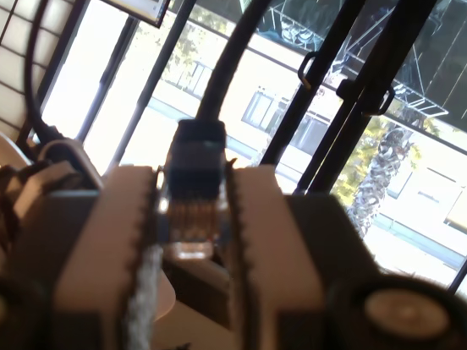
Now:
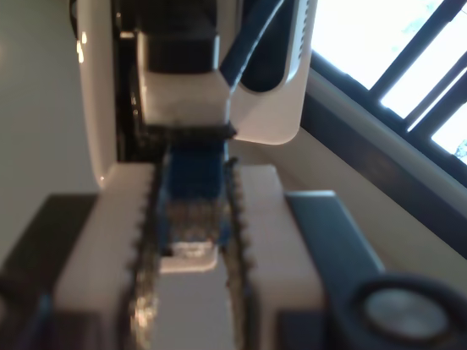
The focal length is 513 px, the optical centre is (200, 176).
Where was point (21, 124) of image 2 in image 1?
out of view
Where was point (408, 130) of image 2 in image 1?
hidden
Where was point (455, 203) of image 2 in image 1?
hidden
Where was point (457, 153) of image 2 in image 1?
hidden
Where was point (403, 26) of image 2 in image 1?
hidden
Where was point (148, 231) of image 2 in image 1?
on the gripper
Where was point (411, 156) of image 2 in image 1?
hidden
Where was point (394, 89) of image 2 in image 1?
hidden
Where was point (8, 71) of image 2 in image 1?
out of view
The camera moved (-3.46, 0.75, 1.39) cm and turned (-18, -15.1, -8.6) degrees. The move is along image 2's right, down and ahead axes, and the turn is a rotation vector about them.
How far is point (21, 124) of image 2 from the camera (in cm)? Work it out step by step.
Match in image 1: out of view, so can't triangulate
Depth ~ 205.4 cm
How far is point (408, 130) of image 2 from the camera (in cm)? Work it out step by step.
Match in image 1: hidden, so can't triangulate
Depth ~ 231.5 cm
